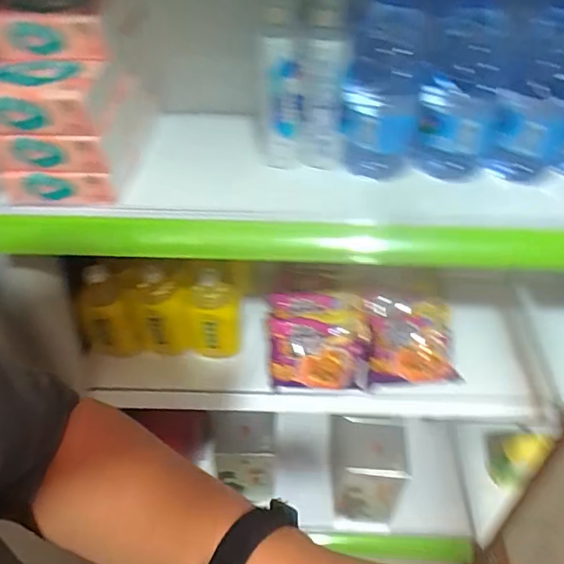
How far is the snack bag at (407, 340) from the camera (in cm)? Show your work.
Edge pixels: (367, 377), (460, 377)
True size ≈ 17.9 cm
Size in the image = 460 - 367 = 93 px
Focal length ≈ 490 px
Depth = focal length * true size / size in the image = 490 * 17.9 / 93 = 94.3 cm
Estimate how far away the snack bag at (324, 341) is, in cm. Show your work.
Edge pixels: (267, 339), (370, 339)
True size ≈ 19.5 cm
Size in the image = 370 - 267 = 103 px
Depth = focal length * true size / size in the image = 490 * 19.5 / 103 = 92.8 cm
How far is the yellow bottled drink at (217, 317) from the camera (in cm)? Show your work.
Edge pixels: (213, 266), (214, 358)
True size ≈ 17.0 cm
Size in the image = sqrt((214 - 213)^2 + (358 - 266)^2) = 92 px
Depth = focal length * true size / size in the image = 490 * 17.0 / 92 = 90.5 cm
